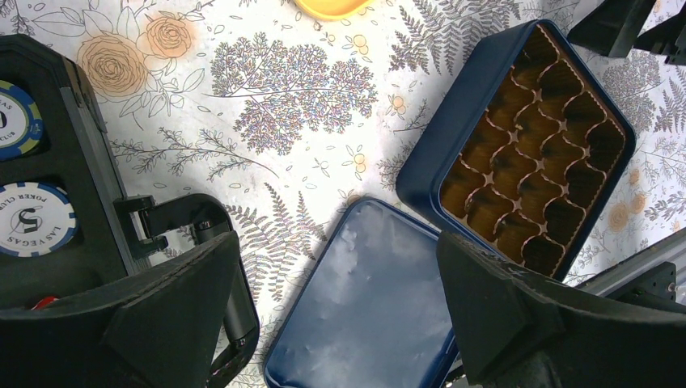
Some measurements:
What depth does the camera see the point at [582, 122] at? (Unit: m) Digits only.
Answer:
0.342
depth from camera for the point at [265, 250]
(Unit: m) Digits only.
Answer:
0.281
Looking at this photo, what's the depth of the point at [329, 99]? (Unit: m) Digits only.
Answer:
0.281
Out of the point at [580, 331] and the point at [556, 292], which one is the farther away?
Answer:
point at [556, 292]
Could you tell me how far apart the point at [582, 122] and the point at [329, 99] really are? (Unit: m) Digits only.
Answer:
0.255
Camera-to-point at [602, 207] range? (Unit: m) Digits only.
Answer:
0.341
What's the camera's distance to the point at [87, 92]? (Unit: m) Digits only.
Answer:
0.200
